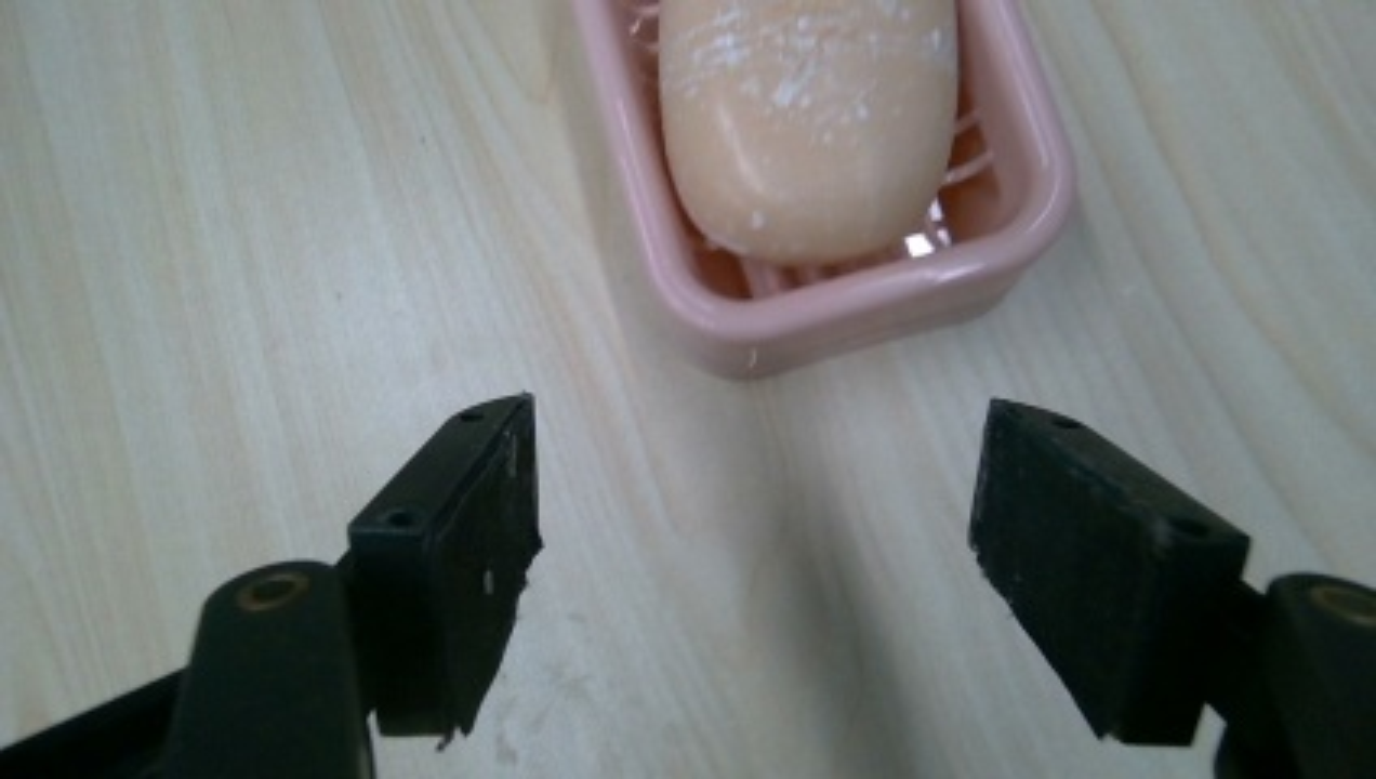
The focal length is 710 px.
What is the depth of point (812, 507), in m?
0.158
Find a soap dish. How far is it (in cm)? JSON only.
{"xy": [757, 316], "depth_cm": 13.0}
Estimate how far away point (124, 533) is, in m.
0.173
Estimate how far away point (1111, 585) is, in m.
0.069
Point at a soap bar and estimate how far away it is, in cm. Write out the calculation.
Pixel: (806, 82)
Edge pixels: (663, 133), (949, 133)
Size in the image = 949 - 663 = 286 px
Physical size: about 5.3 cm
Depth = focal length * physical size / size in the image = 710 * 5.3 / 286 = 13.2 cm
